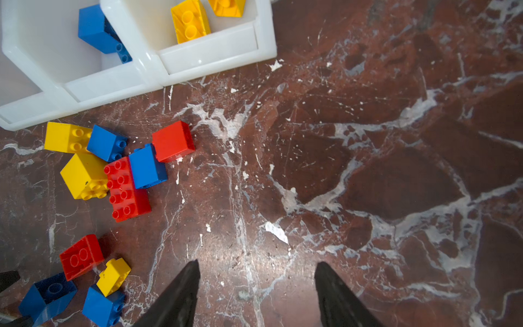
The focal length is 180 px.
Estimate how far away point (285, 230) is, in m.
0.180
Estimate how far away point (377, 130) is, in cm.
16.5
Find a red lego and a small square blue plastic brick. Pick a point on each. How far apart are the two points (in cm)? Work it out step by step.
Red lego: at (173, 143), depth ≈ 19.8 cm
Small square blue plastic brick: at (149, 173), depth ≈ 20.3 cm
Offset in the image plane ≈ 4.1 cm
Depth offset = 20.3 − 19.8 = 0.5 cm
Total distance = √(offset in the image plane² + depth offset²) = √(4.1² + 0.5²) = 4.1 cm
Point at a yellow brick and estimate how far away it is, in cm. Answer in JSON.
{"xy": [84, 176], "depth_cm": 20.6}
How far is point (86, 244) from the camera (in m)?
0.216
